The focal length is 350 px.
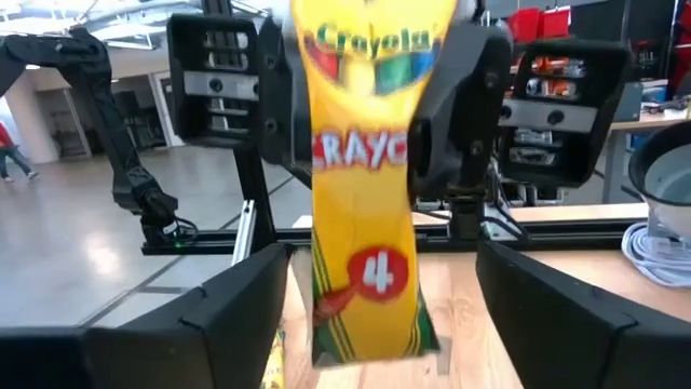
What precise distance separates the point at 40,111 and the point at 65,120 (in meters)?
0.293

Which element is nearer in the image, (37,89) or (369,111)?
(369,111)

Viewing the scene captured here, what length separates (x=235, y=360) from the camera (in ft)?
0.230

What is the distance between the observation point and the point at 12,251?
3279 mm

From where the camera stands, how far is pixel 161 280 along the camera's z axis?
242.8 cm

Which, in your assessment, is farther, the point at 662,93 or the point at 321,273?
the point at 662,93

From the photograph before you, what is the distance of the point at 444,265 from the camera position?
540mm

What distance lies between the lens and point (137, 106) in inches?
199.98

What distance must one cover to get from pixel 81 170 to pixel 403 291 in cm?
663.2

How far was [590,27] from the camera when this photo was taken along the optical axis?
407.4 cm

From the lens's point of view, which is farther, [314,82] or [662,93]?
[662,93]

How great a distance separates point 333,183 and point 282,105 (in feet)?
0.232

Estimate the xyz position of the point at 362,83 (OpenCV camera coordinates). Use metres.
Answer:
(0.004, -0.026, 0.081)

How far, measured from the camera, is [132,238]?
3.260 meters

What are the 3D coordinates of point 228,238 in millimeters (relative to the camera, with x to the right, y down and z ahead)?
(-241, 86, 713)

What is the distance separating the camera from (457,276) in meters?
0.506

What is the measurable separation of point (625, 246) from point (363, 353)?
556 mm

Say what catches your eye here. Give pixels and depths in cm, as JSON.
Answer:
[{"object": "yellow crayon packet", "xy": [365, 162], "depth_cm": 8.2}]
